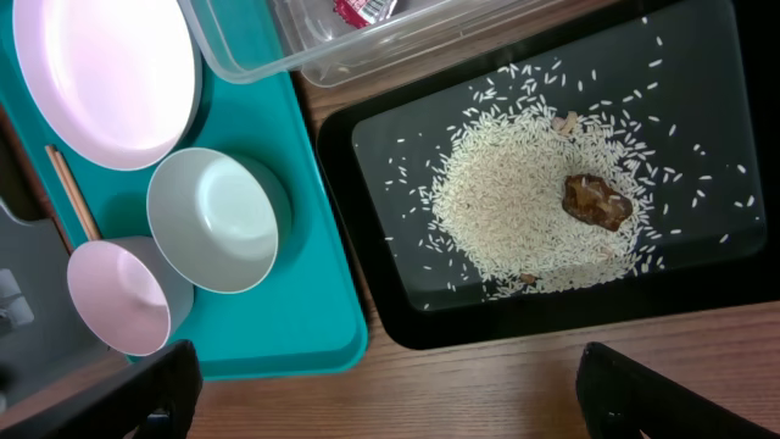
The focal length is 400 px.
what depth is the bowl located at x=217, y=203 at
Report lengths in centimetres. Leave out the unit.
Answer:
35.4
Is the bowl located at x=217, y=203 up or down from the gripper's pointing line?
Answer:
down
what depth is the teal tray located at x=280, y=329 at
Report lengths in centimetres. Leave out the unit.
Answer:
38.6
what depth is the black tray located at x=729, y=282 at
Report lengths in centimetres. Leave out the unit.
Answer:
24.8
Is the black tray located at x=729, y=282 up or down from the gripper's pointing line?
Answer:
down
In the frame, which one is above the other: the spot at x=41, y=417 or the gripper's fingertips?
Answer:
the gripper's fingertips
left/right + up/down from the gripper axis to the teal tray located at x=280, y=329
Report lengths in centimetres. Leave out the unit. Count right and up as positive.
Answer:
[-10.5, -18.8]
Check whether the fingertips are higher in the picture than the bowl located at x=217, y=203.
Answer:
no
